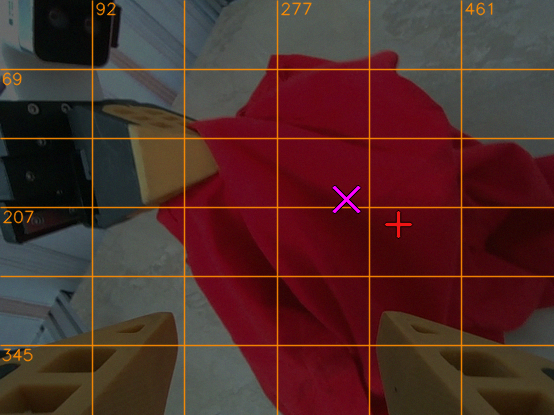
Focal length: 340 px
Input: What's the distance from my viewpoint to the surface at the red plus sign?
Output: ~14.0 centimetres
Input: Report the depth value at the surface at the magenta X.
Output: ~14.1 centimetres
